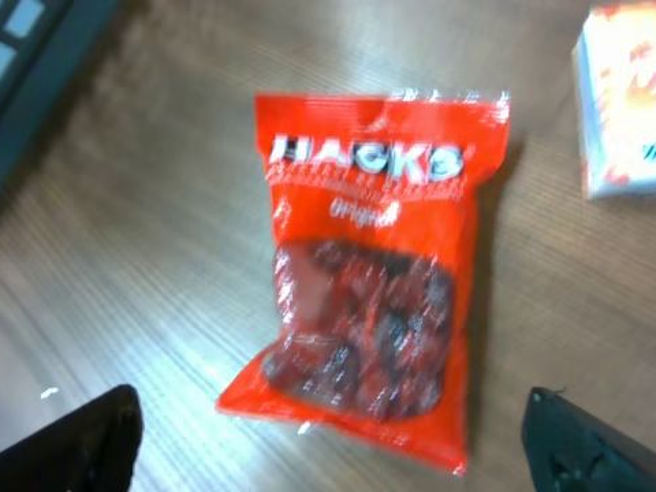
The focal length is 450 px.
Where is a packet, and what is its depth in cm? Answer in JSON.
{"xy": [377, 161], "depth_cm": 19.6}
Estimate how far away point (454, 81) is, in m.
0.23
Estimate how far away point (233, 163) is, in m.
0.27
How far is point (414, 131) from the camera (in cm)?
19.8
